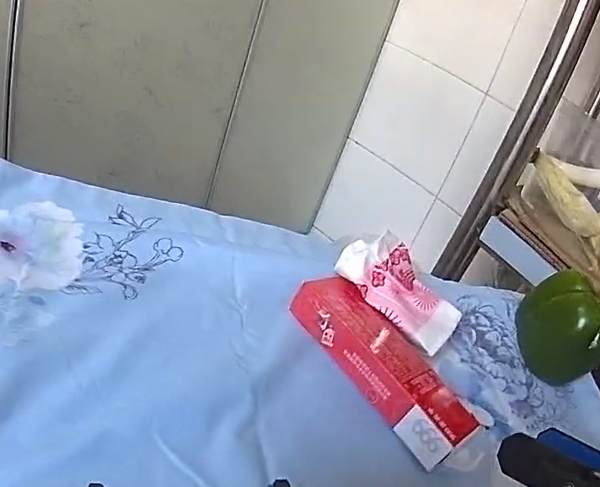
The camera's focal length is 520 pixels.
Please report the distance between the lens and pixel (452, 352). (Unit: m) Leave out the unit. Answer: 0.380
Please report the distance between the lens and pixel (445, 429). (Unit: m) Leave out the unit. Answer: 0.273
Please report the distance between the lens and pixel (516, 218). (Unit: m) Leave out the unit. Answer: 0.595
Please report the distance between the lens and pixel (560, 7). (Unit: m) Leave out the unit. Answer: 0.821
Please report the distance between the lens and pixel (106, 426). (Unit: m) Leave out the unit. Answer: 0.221
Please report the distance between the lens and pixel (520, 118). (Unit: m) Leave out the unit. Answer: 0.556
